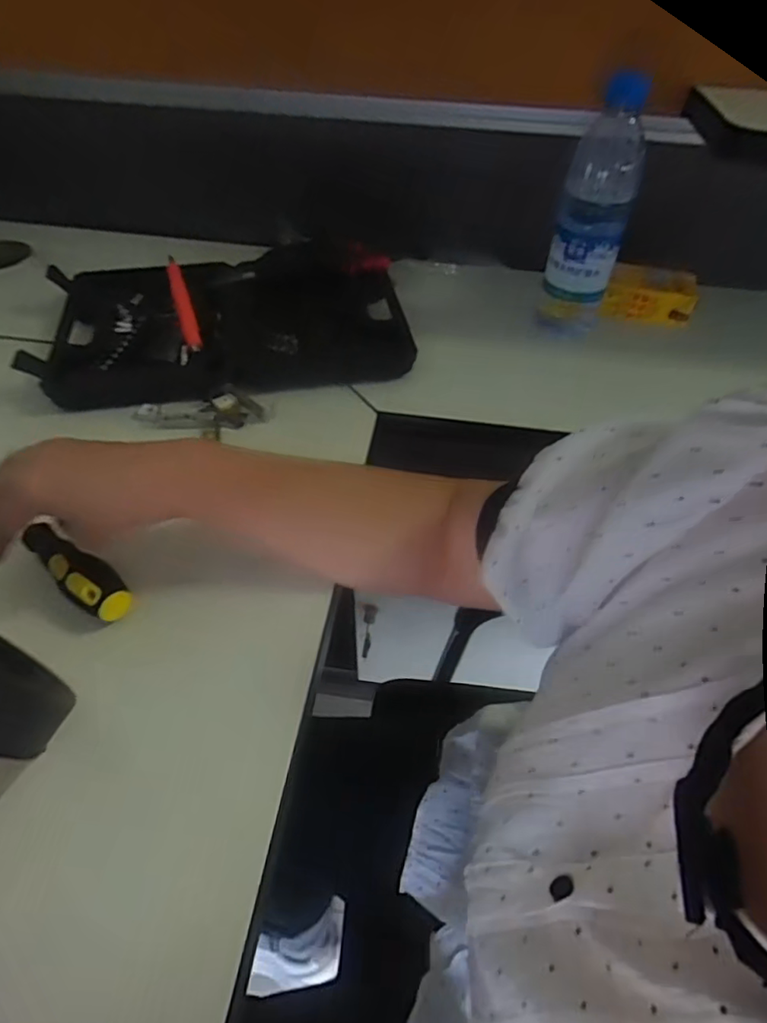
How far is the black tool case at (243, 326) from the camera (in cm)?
58.8
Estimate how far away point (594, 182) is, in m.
0.516
